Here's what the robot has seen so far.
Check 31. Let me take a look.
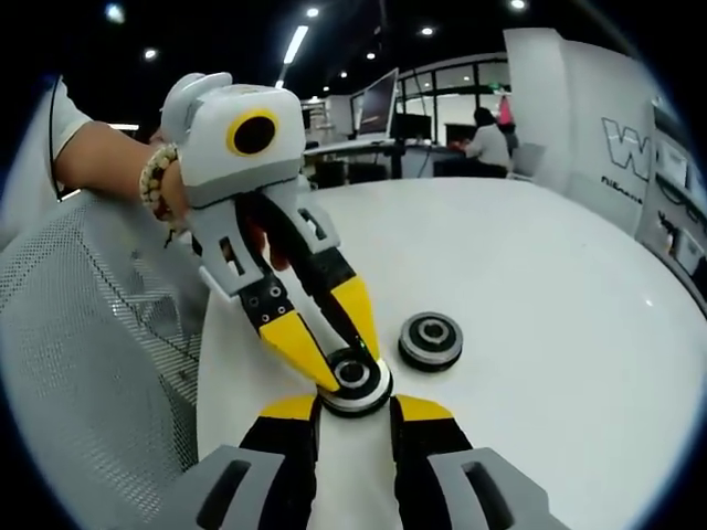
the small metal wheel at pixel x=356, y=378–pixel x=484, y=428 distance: 8.3 cm
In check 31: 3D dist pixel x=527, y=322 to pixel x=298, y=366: 18.5 cm
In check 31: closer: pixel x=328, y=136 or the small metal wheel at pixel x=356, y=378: The small metal wheel at pixel x=356, y=378
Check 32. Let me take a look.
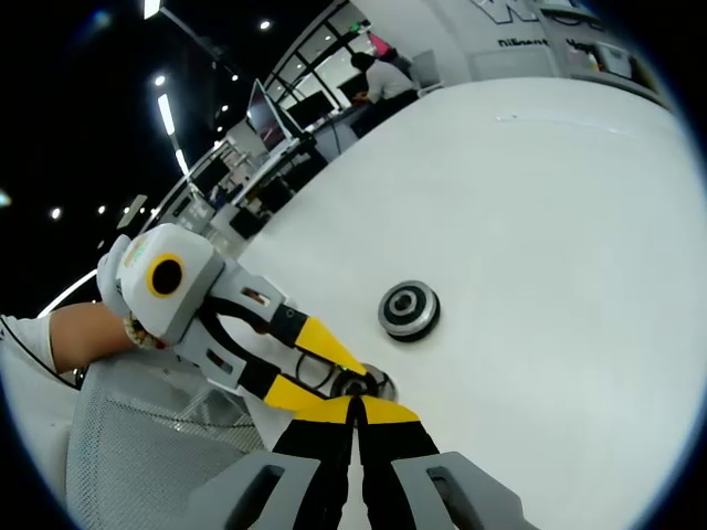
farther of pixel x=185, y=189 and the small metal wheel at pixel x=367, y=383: Pixel x=185, y=189
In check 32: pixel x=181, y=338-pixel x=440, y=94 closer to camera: Pixel x=181, y=338
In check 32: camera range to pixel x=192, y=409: 53.2 cm
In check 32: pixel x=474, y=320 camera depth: 13.7 cm
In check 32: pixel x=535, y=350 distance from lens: 10.2 cm
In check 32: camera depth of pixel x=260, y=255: 43.4 cm
